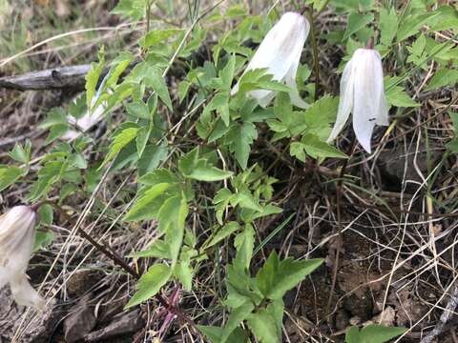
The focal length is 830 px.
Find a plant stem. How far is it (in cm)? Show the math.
Location: (340, 224)
Endpoints: (328, 312), (353, 138)
Size in pixels = sqrt((353 - 328)^2 + (312 - 138)^2) = 176 px
Real size ≈ 8.2 cm
Depth = focal length * real size / size in pixels = 830 * 8.2 / 176 = 38.7 cm
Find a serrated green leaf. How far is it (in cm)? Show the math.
Location: (174, 224)
Endpoints: (173, 266), (175, 196)
Size in pixels = sqrt((175 - 173)^2 + (266 - 196)^2) = 70 px
Real size ≈ 2.8 cm
Depth = focal length * real size / size in pixels = 830 * 2.8 / 70 = 33.2 cm
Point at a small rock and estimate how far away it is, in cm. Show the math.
Location: (405, 165)
Endpoints: (382, 174), (439, 151)
Size in pixels = sqrt((439 - 382)^2 + (174 - 151)^2) = 61 px
Real size ≈ 3.1 cm
Depth = focal length * real size / size in pixels = 830 * 3.1 / 61 = 42.2 cm
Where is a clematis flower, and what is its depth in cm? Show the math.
Location: (362, 96)
Endpoints: (363, 147), (366, 49)
Size in pixels = sqrt((366 - 363)^2 + (147 - 49)^2) = 98 px
Real size ≈ 4.2 cm
Depth = focal length * real size / size in pixels = 830 * 4.2 / 98 = 35.6 cm
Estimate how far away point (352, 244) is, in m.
0.40
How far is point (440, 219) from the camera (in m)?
0.39
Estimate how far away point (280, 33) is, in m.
0.37
